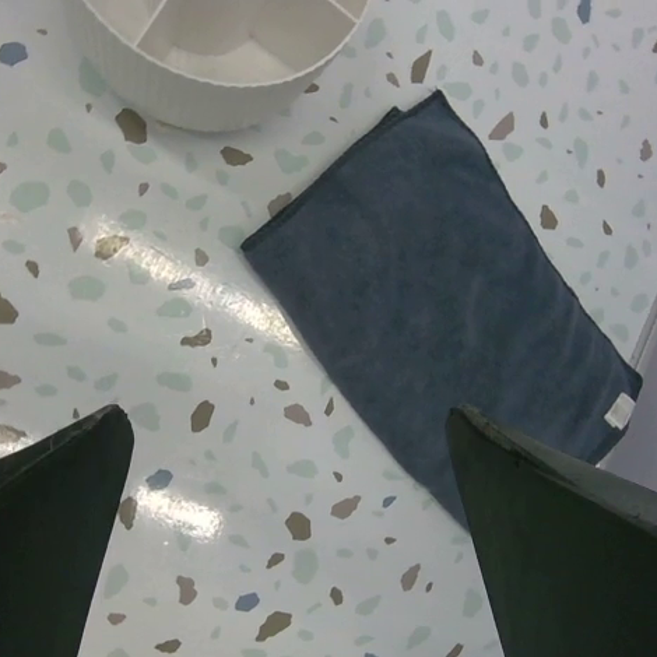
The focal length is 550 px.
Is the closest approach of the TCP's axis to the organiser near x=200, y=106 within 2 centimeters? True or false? false
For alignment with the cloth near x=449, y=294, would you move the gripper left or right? right
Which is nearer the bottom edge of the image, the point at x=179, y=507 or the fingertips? the point at x=179, y=507
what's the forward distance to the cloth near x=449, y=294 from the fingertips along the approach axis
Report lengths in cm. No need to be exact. around 18 centimeters
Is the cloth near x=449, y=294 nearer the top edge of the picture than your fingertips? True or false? true
